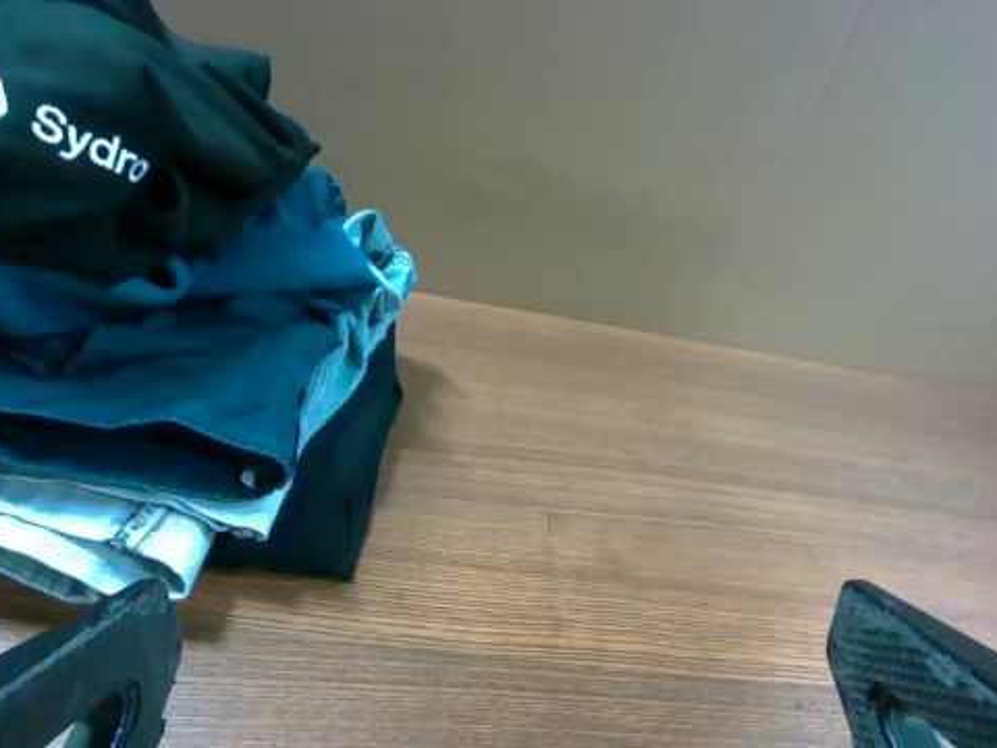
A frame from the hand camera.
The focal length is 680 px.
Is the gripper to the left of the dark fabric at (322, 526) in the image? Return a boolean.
False
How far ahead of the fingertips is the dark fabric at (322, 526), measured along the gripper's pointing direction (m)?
0.182 meters.
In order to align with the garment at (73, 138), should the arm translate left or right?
Left.
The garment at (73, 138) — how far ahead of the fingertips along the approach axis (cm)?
16.3 centimeters.
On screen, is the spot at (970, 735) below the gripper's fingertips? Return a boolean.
True.
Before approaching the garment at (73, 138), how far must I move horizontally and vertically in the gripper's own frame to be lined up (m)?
Left 0.145 meters, then up 0.045 meters.
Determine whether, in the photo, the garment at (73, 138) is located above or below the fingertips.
Above.
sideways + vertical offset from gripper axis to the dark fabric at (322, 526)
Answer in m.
Left 0.088 meters, then down 0.131 meters.
